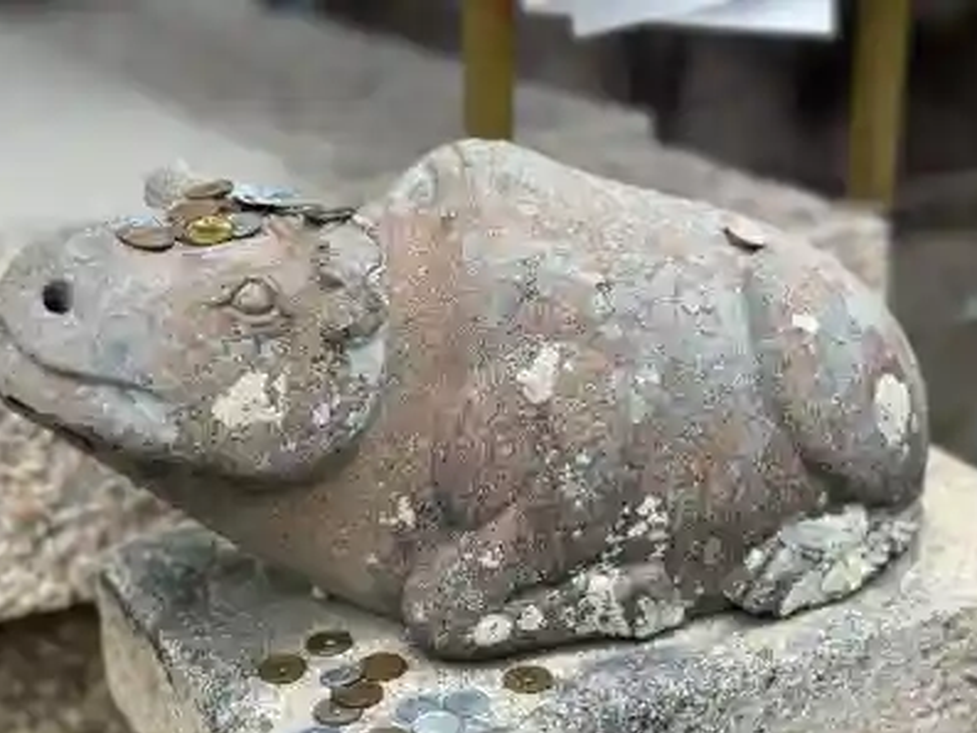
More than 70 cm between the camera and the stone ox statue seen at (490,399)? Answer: yes
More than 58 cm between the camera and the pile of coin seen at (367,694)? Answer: yes
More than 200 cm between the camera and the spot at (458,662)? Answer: no
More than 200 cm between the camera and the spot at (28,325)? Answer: no
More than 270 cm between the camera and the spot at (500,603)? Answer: no
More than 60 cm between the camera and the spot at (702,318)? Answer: yes
